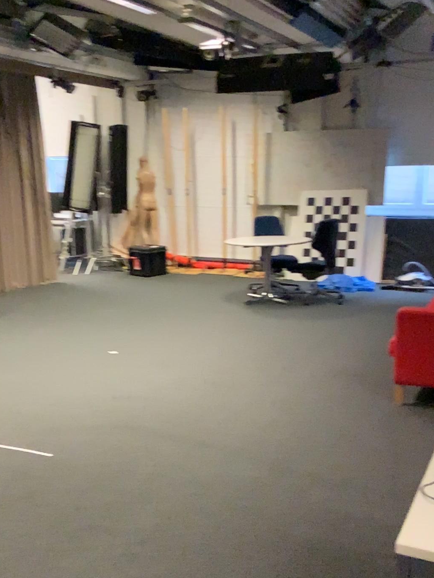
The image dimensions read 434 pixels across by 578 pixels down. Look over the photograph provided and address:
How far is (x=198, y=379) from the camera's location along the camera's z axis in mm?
4922

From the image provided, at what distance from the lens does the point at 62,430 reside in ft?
13.0

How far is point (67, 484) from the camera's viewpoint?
325 centimetres

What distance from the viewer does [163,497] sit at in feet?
10.3

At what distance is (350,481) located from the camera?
3293mm

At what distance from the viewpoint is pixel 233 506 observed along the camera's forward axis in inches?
120

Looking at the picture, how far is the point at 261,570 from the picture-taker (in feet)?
8.39

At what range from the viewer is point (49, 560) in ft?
8.53

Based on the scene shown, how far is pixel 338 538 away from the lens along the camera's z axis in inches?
110
